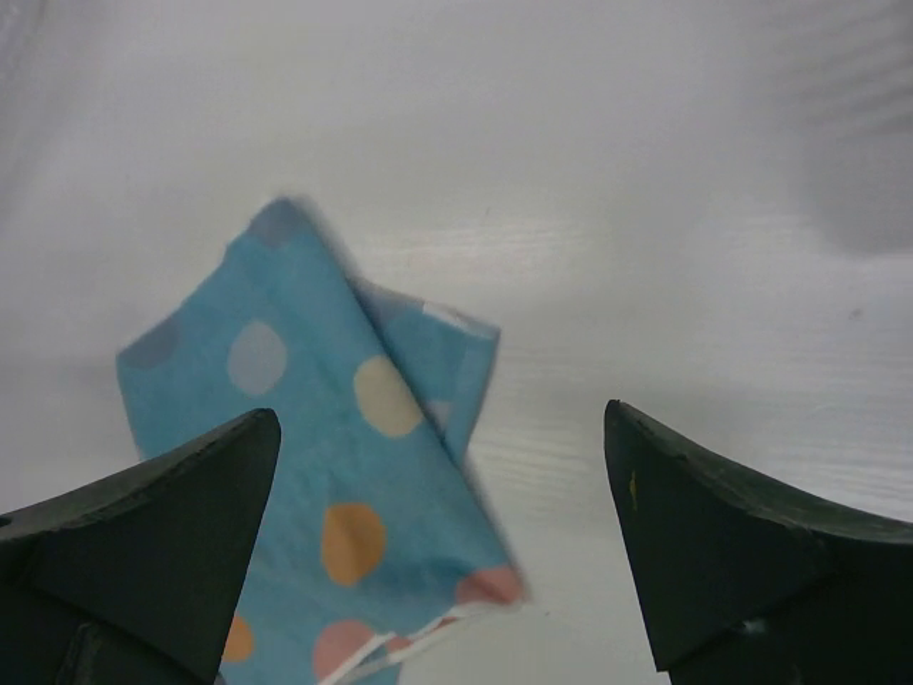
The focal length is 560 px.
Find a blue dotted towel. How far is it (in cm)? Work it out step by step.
Position in the image: (378, 550)
Edge pixels: (255, 215), (411, 652)
Size in pixels = √((411 - 255)² + (652 - 215)²) = 464 px
Physical size ≈ 28.1 cm
Distance from the camera = focal length · physical size / size in pixels = 560 · 28.1 / 464 = 33.9 cm
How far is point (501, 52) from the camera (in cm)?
28.7
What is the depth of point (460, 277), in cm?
30.1
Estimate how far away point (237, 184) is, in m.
0.360
